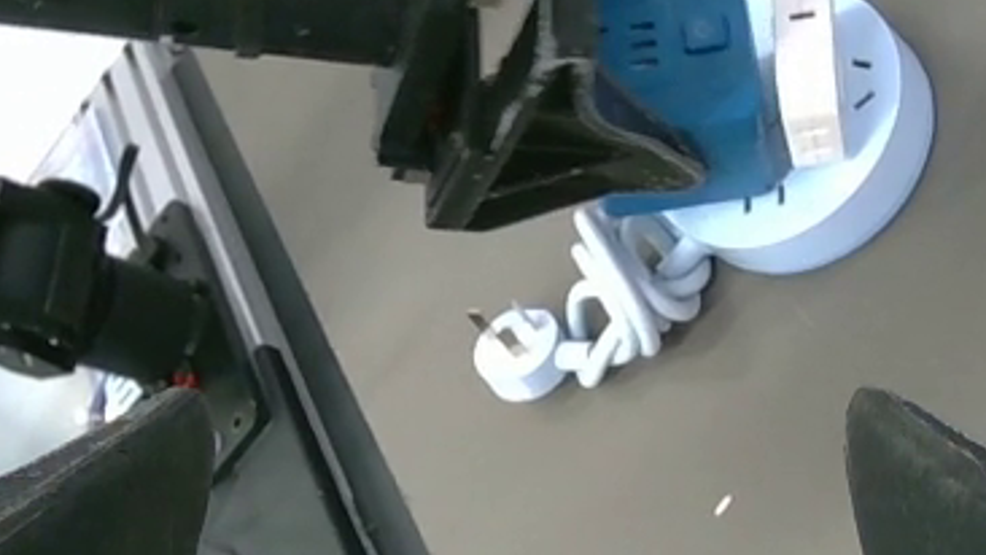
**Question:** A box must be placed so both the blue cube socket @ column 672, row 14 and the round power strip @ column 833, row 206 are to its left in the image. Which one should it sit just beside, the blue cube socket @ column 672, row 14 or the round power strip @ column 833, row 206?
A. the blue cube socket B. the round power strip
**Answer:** B

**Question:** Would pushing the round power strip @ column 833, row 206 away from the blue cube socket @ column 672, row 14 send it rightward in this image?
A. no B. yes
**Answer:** B

